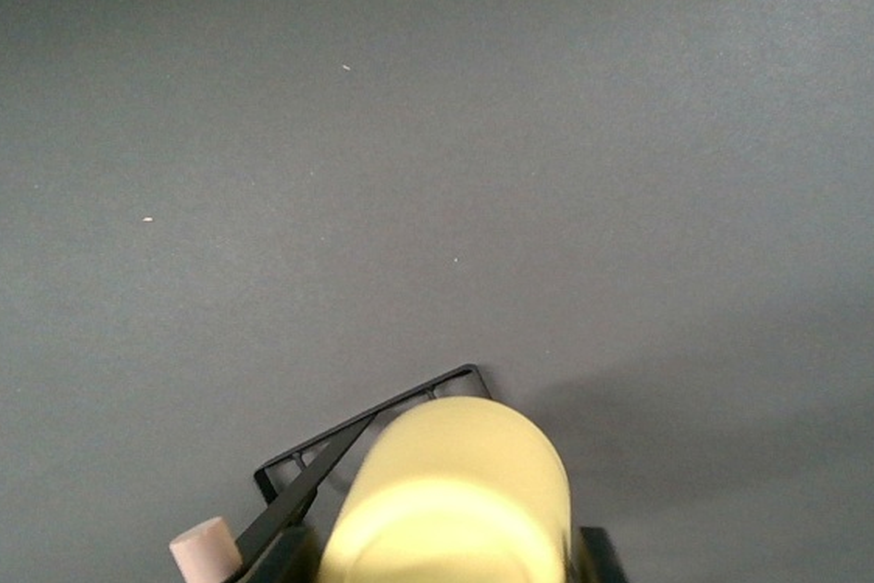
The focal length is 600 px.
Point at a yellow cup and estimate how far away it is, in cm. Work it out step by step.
Position in the image: (445, 558)
Endpoints: (322, 558), (569, 558)
Apparent size = 569 − 322 = 247 px
True size ≈ 5.5 cm
Depth = focal length × true size / apparent size = 600 × 5.5 / 247 = 13.4 cm
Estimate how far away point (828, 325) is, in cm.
30.8
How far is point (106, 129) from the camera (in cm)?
30.9
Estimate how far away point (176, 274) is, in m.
0.316
